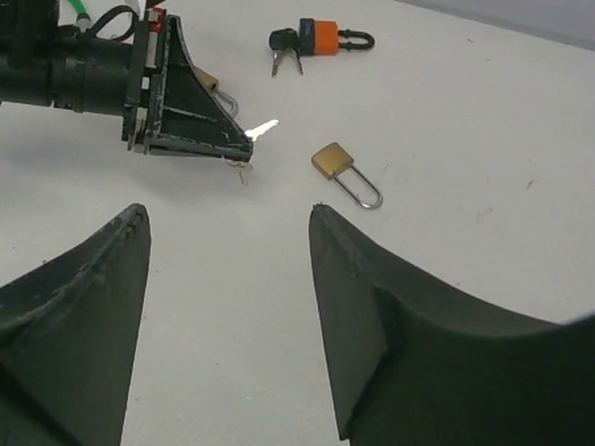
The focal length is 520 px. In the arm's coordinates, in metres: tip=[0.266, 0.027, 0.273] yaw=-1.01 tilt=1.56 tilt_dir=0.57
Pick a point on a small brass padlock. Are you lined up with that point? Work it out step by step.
Small brass padlock: at (331, 160)
Going straight down, the gripper lands at: (270, 417)
Offset right in the image ≈ 0.064 m
Offset up in the image ≈ 0.209 m
Image right, in the arm's axes = (cos(yaw), sin(yaw)) = (cos(-1.01), sin(-1.01)) = (0.532, -0.847)
Image up, in the arm's axes = (-sin(yaw), cos(yaw)) = (0.847, 0.532)
Move = offset right × image right + offset up × image up = 0.064 × (0.532, -0.847) + 0.209 × (0.847, 0.532) = (0.211, 0.057) m
Target = tip + move = (0.266, 0.027) + (0.211, 0.057) = (0.477, 0.084) m
Distance to move = √(0.211² + 0.057²) = 0.219 m
Lined up (within 0.02 m)? 0.219 ≥ 0.02, so no
